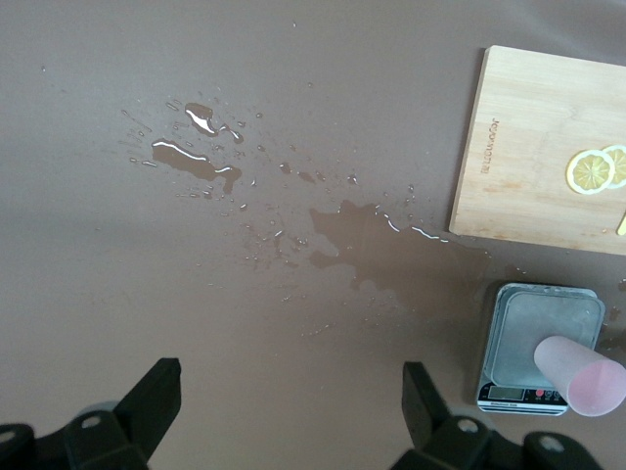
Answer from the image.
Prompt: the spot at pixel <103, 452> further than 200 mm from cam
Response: no

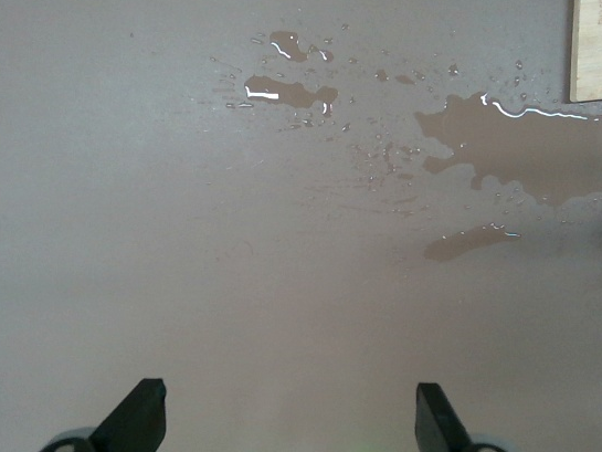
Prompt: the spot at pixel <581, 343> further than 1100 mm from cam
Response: no

